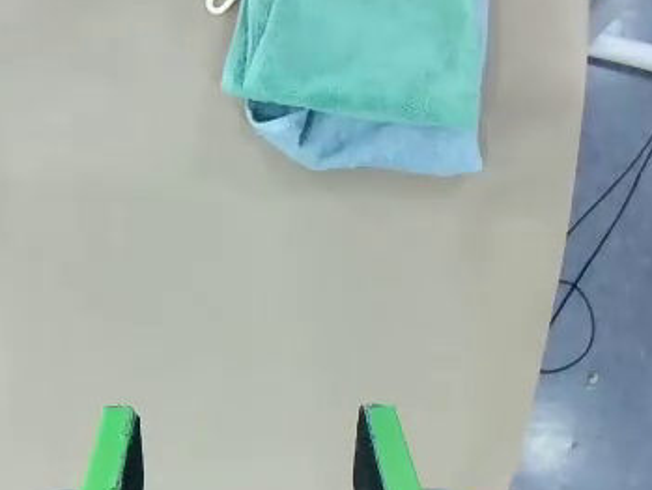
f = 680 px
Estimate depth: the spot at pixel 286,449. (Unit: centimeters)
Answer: It's roughly 50.5 cm from the lens.
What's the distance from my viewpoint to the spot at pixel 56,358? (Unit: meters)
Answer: That's 0.518 m.
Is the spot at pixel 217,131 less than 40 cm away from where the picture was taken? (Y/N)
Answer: N.
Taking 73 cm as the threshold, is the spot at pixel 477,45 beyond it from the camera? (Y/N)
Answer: N.
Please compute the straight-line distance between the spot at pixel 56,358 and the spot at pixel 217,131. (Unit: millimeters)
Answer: Just about 225 mm.
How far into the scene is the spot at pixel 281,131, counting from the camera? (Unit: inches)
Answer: The camera is 18.4 in from the spot at pixel 281,131.
